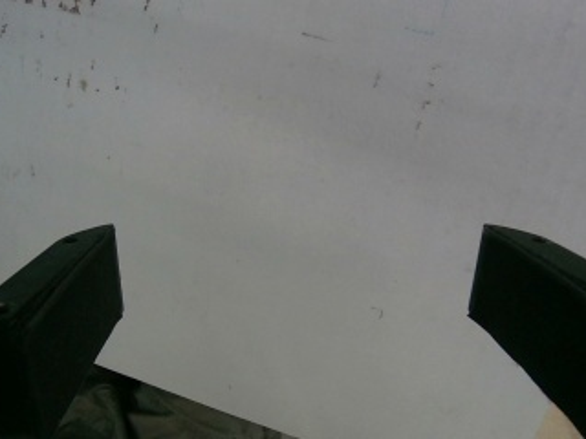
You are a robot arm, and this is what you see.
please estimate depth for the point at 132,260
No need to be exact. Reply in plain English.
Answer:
The depth of the point at 132,260 is 0.25m.
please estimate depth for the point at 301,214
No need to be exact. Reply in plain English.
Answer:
The depth of the point at 301,214 is 0.23m.
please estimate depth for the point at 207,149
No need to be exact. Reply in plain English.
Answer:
The depth of the point at 207,149 is 0.23m.
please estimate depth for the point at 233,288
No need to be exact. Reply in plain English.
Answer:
The depth of the point at 233,288 is 0.24m.
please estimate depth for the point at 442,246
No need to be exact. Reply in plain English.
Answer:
The depth of the point at 442,246 is 0.22m.
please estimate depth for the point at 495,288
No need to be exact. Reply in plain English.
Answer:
The depth of the point at 495,288 is 0.10m.
